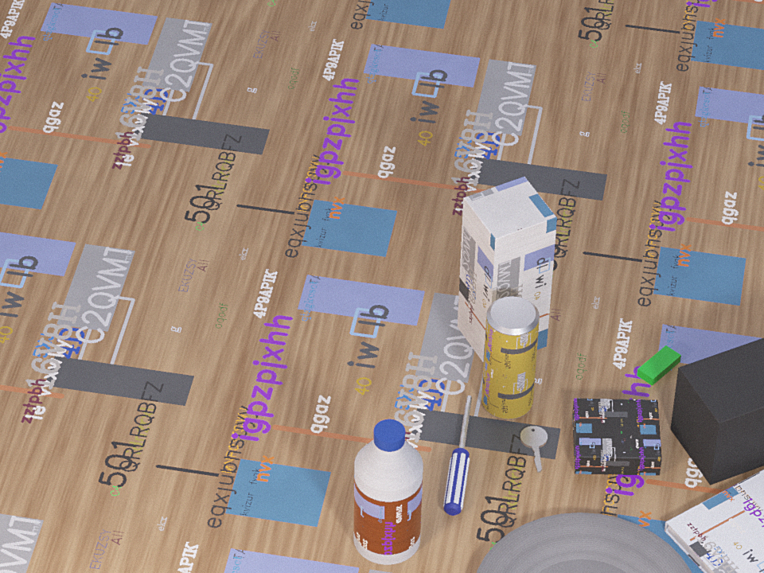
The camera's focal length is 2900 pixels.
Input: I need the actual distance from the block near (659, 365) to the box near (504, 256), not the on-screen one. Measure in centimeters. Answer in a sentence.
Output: Going straight from the block near (659, 365) to the box near (504, 256) covers 22 centimeters.
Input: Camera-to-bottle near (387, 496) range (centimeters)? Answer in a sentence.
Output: The bottle near (387, 496) has a depth from the camera of 276 centimeters.
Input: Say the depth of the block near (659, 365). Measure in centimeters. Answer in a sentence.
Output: Looking through the camera, the block near (659, 365) is about 301 centimeters away.
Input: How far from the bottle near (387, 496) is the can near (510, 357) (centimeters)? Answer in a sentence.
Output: The distance from the can near (510, 357) to the bottle near (387, 496) is 22 centimeters.
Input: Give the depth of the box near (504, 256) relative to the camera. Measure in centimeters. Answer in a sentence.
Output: The box near (504, 256) sits 290 centimeters from the camera.
